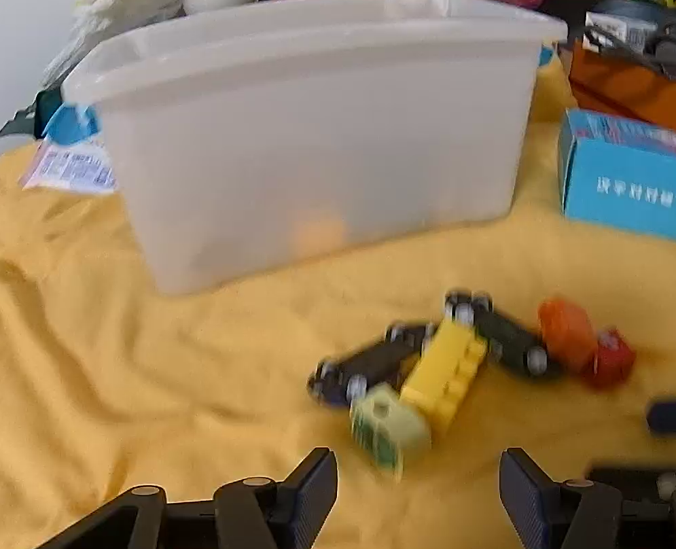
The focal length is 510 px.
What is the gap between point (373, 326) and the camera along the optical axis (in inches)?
9.48

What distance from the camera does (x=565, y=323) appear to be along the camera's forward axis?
204 mm

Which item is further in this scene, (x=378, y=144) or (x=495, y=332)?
(x=378, y=144)

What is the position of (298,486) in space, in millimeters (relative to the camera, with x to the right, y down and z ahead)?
(-10, 46, 105)

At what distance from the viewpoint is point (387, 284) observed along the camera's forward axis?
27.1 cm

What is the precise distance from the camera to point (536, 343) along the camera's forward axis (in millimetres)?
205

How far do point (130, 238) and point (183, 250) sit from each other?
0.283 ft

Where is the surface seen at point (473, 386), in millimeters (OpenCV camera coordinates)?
(58, 48, 209)

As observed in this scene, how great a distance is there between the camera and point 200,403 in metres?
0.213

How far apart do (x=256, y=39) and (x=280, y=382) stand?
0.495 ft

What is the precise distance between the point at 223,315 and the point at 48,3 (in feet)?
2.003

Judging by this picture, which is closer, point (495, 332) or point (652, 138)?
point (495, 332)

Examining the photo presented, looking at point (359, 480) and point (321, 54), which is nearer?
point (359, 480)

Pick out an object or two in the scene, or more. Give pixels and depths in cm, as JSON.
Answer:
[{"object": "pale green block", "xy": [387, 426], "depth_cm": 17.5}]

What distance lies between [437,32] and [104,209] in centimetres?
26.5

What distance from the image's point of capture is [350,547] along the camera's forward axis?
156mm

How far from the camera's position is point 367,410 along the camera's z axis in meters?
0.183

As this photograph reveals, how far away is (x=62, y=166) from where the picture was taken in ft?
1.290
